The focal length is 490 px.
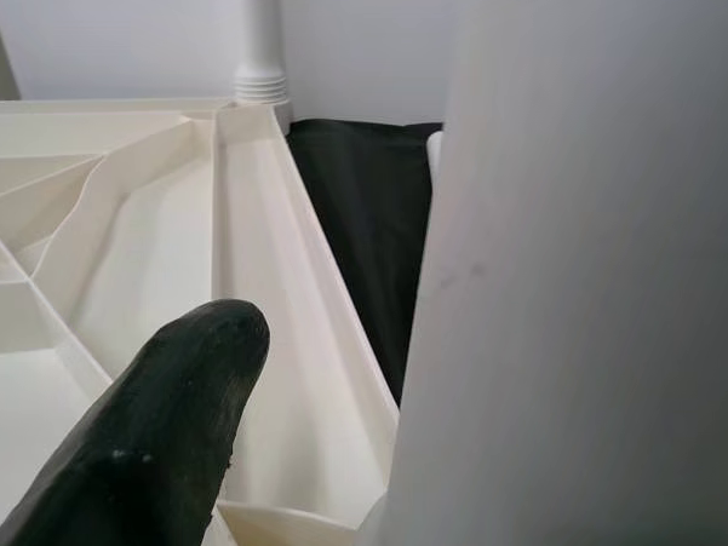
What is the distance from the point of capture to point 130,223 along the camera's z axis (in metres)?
0.283

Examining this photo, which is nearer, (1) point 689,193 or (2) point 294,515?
(1) point 689,193

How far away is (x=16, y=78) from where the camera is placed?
53.1 centimetres

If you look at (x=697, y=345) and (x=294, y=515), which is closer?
(x=697, y=345)

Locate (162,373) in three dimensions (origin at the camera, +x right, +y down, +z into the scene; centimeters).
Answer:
(-2.8, 1.4, 6.7)

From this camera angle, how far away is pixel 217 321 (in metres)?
0.084

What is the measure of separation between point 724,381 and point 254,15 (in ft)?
1.661

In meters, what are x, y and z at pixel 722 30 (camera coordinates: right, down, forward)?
(0.067, -0.045, 0.090)

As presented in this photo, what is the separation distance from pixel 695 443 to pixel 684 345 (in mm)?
16

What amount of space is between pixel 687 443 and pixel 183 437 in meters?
0.070

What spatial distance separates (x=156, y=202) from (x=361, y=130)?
241 millimetres

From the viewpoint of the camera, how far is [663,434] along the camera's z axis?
0.073 m

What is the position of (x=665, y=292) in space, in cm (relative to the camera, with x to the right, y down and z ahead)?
(4.8, 0.3, 7.7)

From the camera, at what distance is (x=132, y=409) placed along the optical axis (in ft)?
0.202

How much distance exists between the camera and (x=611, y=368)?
8.6 cm

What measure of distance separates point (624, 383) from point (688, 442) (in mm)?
14

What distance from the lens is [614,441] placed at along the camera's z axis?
7.9 cm

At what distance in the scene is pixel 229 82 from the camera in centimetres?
52.3

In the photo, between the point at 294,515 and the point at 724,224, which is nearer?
the point at 724,224

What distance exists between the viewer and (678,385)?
3.04 inches
